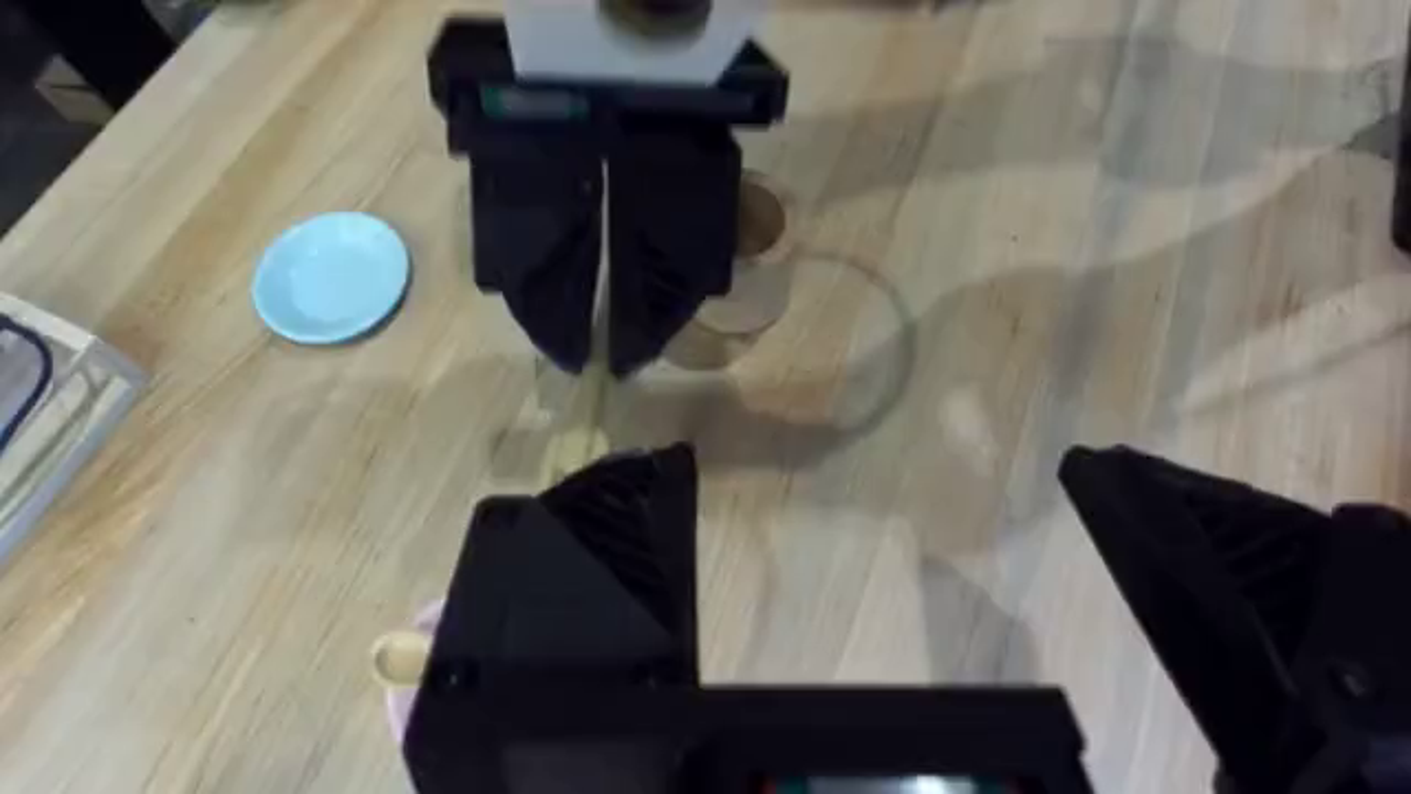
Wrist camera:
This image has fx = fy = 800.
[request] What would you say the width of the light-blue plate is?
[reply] About 7.9 cm across.
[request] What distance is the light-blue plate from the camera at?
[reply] The depth is 42.5 cm.
